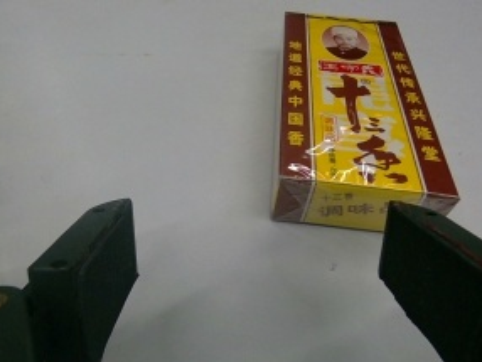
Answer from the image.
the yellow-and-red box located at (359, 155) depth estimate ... 127 mm
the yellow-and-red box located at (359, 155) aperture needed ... 59 mm
